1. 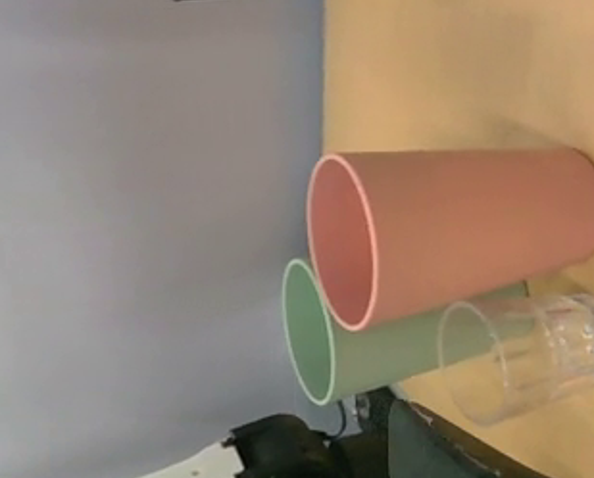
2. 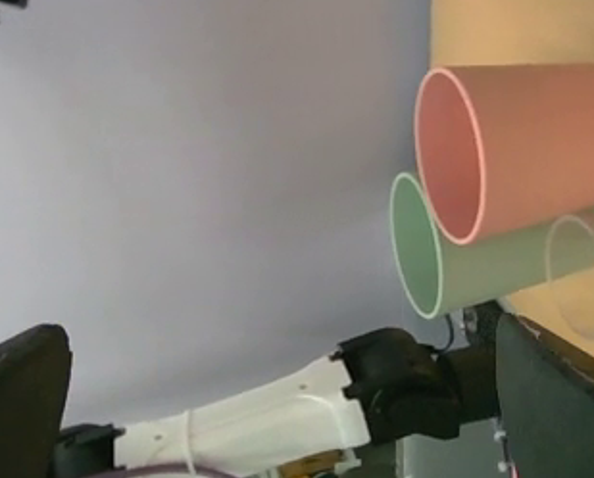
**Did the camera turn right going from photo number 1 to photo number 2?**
no

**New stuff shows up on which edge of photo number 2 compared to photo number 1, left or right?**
left

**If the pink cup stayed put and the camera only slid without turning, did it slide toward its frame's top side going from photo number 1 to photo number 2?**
no

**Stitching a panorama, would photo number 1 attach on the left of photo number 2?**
no

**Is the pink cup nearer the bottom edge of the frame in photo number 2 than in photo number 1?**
no

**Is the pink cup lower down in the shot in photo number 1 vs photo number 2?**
yes

